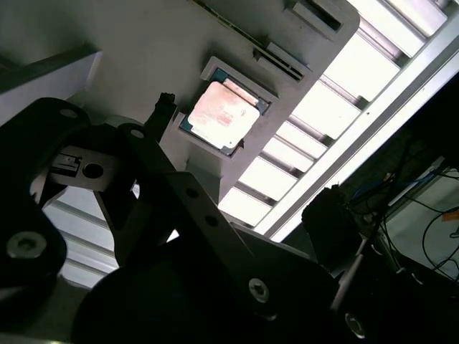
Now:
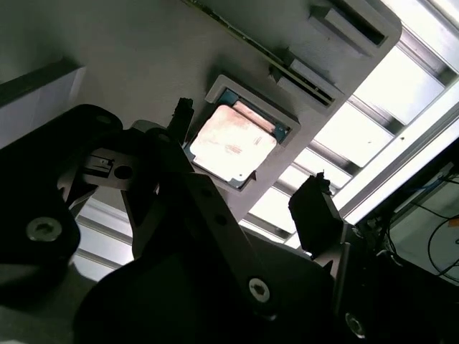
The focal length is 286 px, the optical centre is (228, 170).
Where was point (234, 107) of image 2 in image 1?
[223, 83]
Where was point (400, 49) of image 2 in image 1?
[361, 37]
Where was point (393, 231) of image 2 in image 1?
[388, 225]
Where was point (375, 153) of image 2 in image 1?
[346, 127]
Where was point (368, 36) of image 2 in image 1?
[328, 23]
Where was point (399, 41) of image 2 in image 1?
[360, 30]
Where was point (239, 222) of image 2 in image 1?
[231, 190]
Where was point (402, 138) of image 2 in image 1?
[368, 113]
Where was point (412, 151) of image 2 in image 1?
[377, 125]
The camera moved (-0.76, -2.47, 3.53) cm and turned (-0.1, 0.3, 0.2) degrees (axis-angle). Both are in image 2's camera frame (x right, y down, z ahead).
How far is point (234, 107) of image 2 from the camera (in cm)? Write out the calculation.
Same point in image 1: (223, 83)
Lens distortion: small
Corrected for the turn = (223, 83) rotated by (0.1, -0.3, -0.2) degrees = (221, 82)
Disparity in y = 82 - 107 = -25 px
Pixels from centre = 82 - 170 = -88 px
Depth = (focal length * move down - pixels from centre * move ahead) / disparity = (286 * (-2.47) - (-88) * 3.53) / (-25) = (-706.42 - (-310.64)) / (-25) = -395.78 / (-25) = 15.8 cm
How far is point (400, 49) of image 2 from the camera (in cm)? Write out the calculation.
Same point in image 1: (361, 37)
Lens distortion: small
Corrected for the turn = (361, 37) rotated by (0.1, -0.3, -0.2) degrees = (359, 36)
Disparity in x = 359 - 400 = -41 px
Pixels from centre = 359 - 228 = 131 px
Depth = (focal length * move right - pixels from centre * move ahead) / disparity = (286 * (-0.76) - 131 * 3.53) / (-41) = (-217.36 - 462.43) / (-41) = -679.79 / (-41) = 16.6 cm
